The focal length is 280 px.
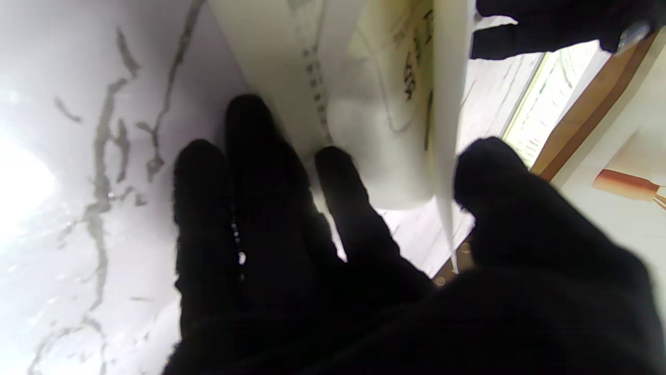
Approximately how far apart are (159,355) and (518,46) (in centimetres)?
27.0

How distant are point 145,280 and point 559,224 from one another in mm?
137

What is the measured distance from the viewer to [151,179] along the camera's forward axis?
9.8 centimetres

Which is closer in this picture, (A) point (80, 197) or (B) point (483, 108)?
(A) point (80, 197)

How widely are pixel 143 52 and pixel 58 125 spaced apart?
0.102 ft

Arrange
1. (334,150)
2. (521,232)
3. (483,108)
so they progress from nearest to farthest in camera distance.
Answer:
(521,232)
(334,150)
(483,108)

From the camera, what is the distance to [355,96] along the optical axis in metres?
0.120

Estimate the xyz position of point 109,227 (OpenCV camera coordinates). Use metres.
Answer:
(-0.075, 0.013, 0.096)

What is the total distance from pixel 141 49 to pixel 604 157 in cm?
74.6

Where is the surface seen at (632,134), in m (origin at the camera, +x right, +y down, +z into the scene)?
(0.602, -0.106, 0.549)

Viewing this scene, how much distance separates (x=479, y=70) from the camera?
7.85 inches

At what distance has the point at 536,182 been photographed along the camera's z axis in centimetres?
6.9

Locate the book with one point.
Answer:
(385, 129)

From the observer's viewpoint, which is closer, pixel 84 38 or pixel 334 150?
pixel 84 38

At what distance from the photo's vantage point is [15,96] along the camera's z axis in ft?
0.227

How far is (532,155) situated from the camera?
373 millimetres

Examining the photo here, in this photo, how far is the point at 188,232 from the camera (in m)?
0.082

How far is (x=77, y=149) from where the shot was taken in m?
0.082
